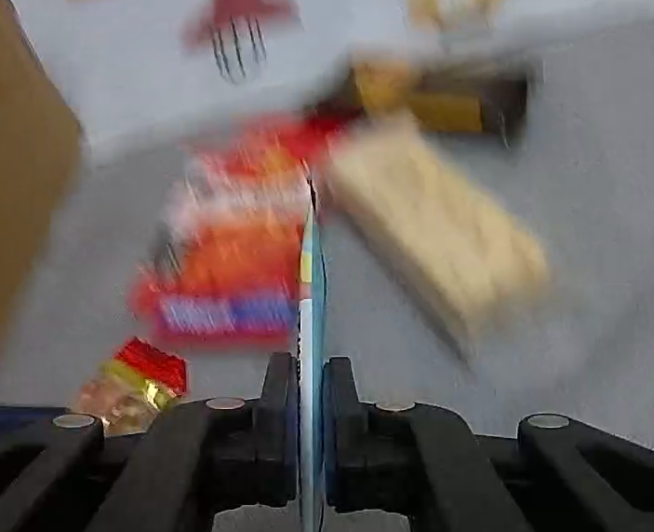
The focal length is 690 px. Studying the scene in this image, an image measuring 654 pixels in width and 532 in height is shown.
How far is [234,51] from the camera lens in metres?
0.411

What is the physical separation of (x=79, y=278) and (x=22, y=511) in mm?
288

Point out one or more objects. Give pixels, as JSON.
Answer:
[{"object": "thin blue packet", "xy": [313, 329]}]

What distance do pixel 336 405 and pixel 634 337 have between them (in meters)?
0.148

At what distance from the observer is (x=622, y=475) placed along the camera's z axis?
0.081 meters

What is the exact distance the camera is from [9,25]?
0.351 meters

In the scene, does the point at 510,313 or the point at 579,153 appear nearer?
the point at 510,313

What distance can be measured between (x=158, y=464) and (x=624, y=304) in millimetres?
193

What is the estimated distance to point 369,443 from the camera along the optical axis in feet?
0.327

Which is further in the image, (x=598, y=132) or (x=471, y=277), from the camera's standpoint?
(x=598, y=132)

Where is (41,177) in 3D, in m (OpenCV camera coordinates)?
(-0.162, -0.048, 0.371)

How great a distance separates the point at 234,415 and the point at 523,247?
0.513 feet

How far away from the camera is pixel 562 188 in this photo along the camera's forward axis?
0.902 feet

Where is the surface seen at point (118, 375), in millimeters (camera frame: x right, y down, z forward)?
(-50, 26, 161)

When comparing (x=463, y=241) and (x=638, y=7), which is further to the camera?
(x=638, y=7)

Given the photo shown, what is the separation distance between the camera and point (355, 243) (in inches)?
11.51

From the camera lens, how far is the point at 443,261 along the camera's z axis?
0.780 ft

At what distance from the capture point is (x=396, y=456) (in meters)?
0.095
